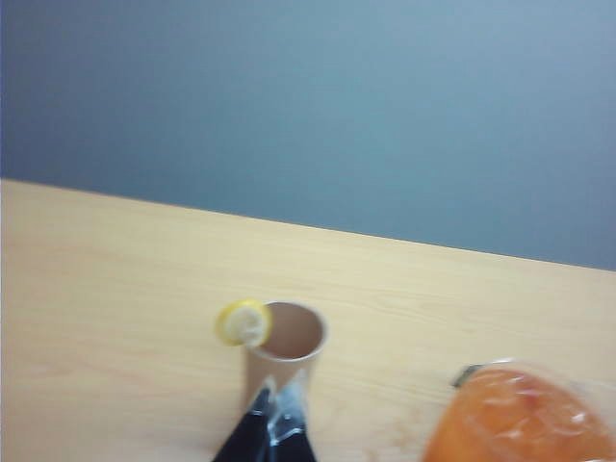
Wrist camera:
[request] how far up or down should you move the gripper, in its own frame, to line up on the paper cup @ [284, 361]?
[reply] down by 17.4 cm
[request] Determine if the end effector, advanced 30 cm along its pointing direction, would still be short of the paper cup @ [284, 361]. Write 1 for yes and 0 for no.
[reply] 0
